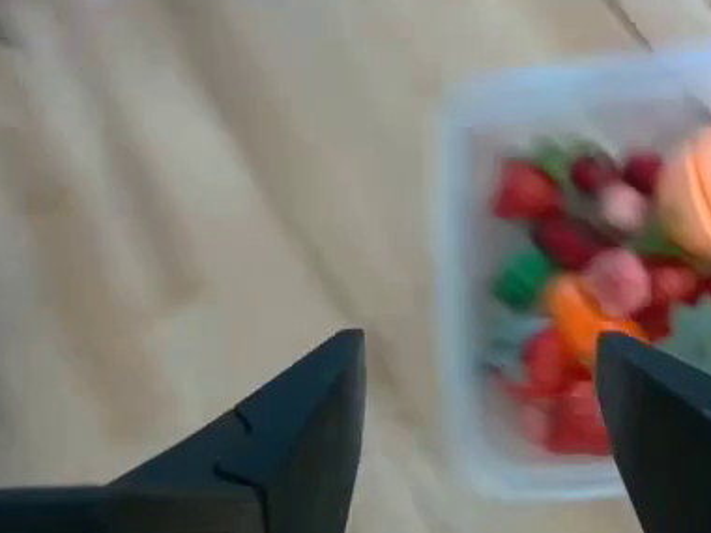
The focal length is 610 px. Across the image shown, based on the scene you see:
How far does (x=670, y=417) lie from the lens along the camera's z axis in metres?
0.076

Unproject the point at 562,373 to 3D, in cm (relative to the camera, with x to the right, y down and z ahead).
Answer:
(8.7, 4.5, 24.8)

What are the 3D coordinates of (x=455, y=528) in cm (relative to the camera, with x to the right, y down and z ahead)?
(4.6, 11.9, 27.4)

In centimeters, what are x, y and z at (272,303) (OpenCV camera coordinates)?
(-4.1, 1.9, 31.8)

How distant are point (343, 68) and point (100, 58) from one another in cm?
14.5

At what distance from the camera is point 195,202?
1.105 feet

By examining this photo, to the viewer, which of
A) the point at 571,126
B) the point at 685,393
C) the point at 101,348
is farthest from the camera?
the point at 101,348

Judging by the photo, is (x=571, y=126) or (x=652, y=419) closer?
(x=652, y=419)

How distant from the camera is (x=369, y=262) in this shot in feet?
1.018

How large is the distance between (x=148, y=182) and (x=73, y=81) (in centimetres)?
8.3

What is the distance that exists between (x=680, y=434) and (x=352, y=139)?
266mm

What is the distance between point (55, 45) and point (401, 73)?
0.209m

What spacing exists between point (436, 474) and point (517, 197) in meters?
0.134

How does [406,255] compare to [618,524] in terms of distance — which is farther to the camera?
[406,255]

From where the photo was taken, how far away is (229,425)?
73mm

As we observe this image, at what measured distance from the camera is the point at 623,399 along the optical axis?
0.295 ft

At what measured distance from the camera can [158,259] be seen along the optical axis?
0.336 meters

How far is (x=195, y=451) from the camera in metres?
0.067

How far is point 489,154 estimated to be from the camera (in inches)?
11.82

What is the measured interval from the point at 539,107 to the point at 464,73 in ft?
0.143

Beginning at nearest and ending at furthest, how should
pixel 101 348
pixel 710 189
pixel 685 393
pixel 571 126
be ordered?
pixel 685 393 → pixel 710 189 → pixel 571 126 → pixel 101 348

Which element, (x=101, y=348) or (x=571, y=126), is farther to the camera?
(x=101, y=348)

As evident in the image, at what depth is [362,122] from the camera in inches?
12.68
